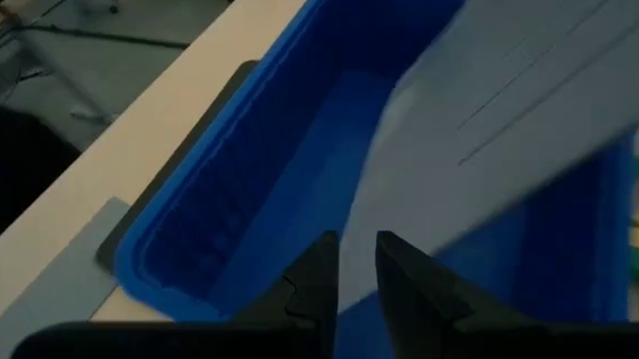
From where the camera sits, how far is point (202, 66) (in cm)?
97.0

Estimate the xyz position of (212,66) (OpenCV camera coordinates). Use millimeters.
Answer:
(-283, -300, 957)

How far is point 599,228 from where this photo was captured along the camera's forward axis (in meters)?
0.337

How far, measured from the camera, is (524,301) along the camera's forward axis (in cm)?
43.2

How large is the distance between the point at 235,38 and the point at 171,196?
757mm

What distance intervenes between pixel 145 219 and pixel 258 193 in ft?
0.679

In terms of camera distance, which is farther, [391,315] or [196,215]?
[196,215]

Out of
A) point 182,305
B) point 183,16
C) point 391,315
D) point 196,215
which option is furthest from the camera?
point 183,16

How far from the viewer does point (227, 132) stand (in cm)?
42.4

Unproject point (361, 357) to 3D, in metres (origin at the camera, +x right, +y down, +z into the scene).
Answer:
(0.053, 0.225, 0.450)

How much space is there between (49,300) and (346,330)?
55.2 centimetres

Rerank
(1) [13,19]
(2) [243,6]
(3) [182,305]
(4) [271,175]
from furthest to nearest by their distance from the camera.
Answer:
1. (1) [13,19]
2. (2) [243,6]
3. (4) [271,175]
4. (3) [182,305]

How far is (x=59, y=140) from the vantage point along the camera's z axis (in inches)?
62.26

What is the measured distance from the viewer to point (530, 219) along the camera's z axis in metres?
0.529

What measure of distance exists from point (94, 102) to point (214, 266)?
7.384 ft

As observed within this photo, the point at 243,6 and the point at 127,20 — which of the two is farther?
the point at 127,20

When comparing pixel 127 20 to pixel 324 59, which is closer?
pixel 324 59

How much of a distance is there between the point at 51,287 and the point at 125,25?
3.096 meters

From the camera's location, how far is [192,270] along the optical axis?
17.83 inches

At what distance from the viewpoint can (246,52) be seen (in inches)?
37.46

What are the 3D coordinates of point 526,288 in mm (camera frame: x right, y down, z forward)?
(260, 137, 443)

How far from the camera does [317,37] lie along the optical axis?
0.559 metres
